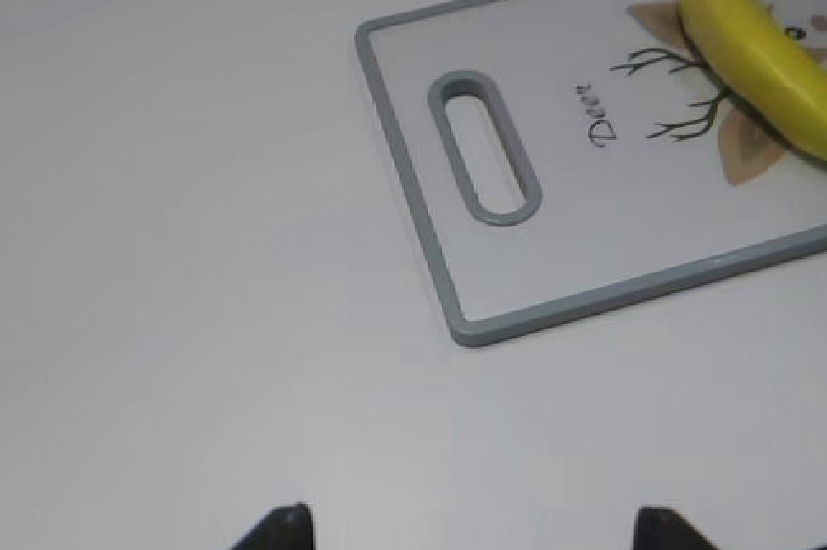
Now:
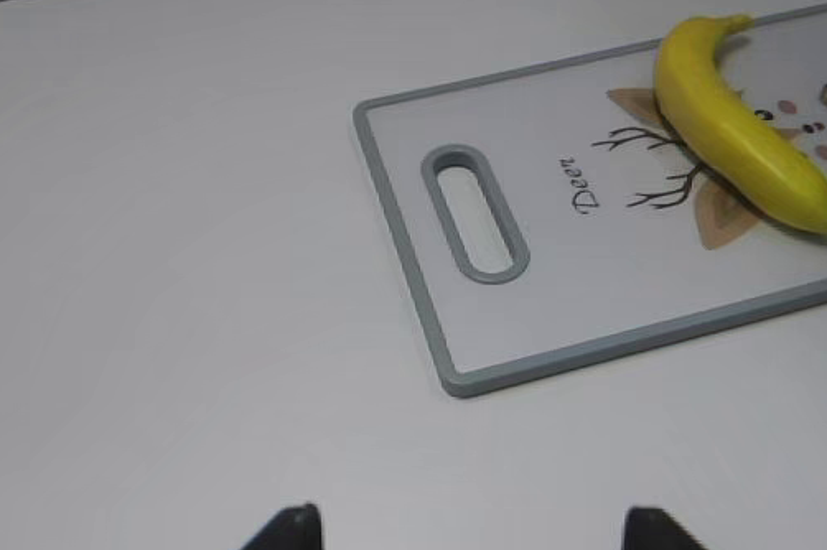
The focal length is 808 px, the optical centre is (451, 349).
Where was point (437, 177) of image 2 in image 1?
[444, 106]
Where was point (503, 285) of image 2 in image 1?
[514, 227]
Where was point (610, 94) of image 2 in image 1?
[630, 10]
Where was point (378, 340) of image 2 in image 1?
[383, 286]
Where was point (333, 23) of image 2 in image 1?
out of view
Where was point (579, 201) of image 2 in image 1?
[595, 133]
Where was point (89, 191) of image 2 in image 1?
[78, 126]
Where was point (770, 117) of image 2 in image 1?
[801, 35]
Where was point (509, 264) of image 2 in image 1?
[521, 204]
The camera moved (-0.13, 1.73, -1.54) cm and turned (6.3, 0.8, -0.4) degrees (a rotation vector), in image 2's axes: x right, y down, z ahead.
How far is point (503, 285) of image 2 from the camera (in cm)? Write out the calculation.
Same point in image 1: (514, 227)
Lens distortion: small
Corrected for the turn = (514, 227) rotated by (-6.3, -0.8, 0.4) degrees = (503, 317)
Shift in y = 317 − 285 = 32 px
Pixels from centre = 317 − 349 = -32 px
Depth = (focal length × move down − pixels from centre × move ahead) / shift = (808 × 1.73 − (-32) × (-1.54)) / 32 = (1397.84 − 49.28) / 32 = 1348.56 / 32 = 42.1 cm
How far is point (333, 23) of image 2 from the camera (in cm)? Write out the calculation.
Same point in image 1: out of view, so can't triangulate
Depth by eye ≈ 56.7 cm
